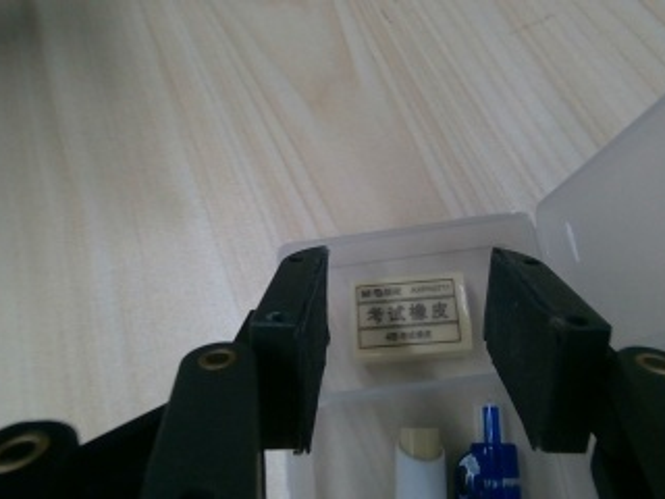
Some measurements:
distance from camera to the white eraser @ [412, 317]? (in centimeters) Just the number.
12.2

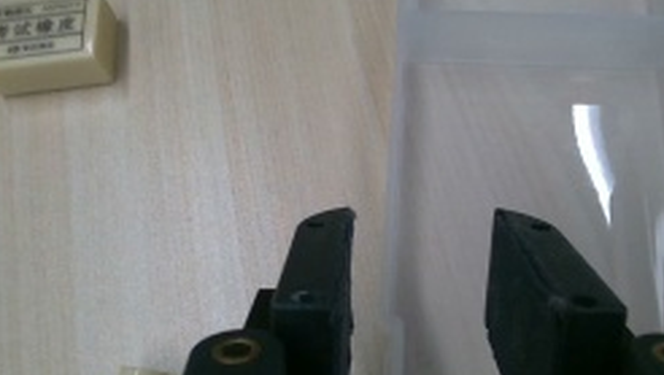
distance from camera to pixel [465, 133]? (in centimeters) Just the number.
15.0

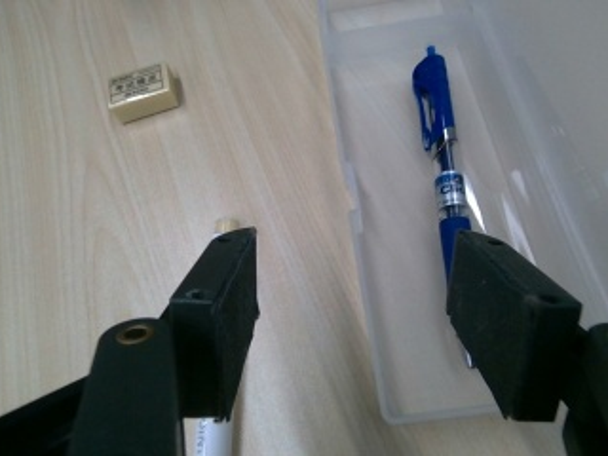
distance from camera to the blue pen @ [437, 114]? (in centimeters) Just the number.
17.8

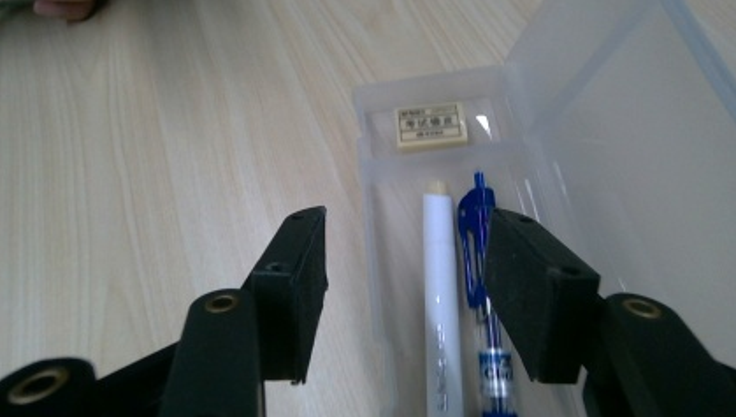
distance from camera to pixel [355, 175]? (in centimeters) Just the number.
18.7

